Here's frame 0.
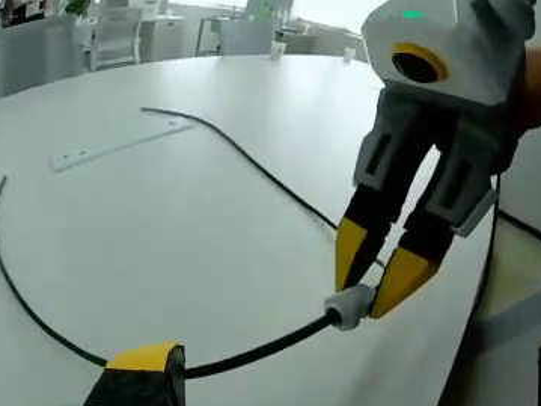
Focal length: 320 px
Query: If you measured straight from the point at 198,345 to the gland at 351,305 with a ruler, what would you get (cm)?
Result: about 15.8cm
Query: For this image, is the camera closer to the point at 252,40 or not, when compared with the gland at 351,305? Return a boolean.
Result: false
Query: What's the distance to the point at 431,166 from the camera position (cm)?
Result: about 64.2cm
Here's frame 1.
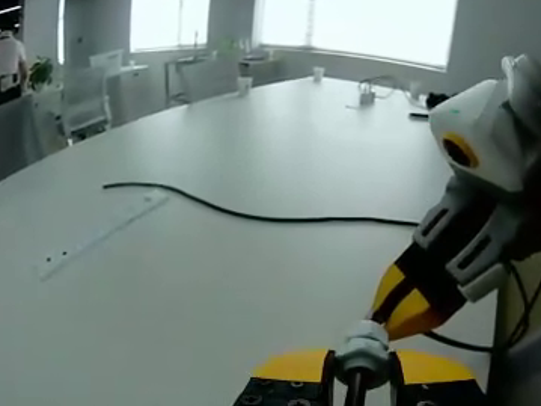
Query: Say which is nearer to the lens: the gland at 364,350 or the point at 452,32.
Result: the gland at 364,350
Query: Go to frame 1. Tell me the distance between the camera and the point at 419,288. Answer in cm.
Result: about 18.8cm
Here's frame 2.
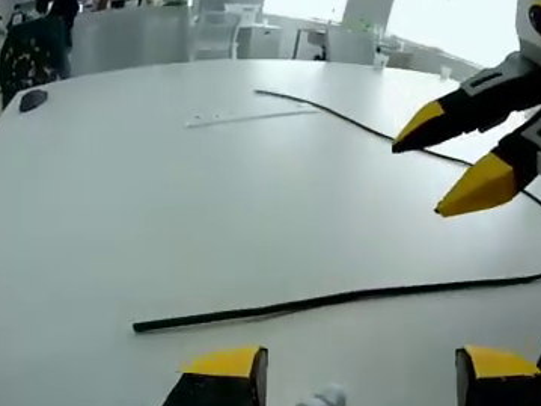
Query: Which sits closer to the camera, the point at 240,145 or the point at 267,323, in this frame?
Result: the point at 267,323
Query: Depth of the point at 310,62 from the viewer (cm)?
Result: about 130.3cm
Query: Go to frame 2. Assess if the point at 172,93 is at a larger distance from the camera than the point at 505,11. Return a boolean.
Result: false
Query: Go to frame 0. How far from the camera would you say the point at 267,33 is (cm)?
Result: about 158.6cm
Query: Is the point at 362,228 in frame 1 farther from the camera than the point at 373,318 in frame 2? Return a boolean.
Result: true
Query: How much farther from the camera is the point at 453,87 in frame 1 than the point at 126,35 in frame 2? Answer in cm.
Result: 97.3cm
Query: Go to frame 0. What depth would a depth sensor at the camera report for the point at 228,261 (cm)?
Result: about 34.4cm
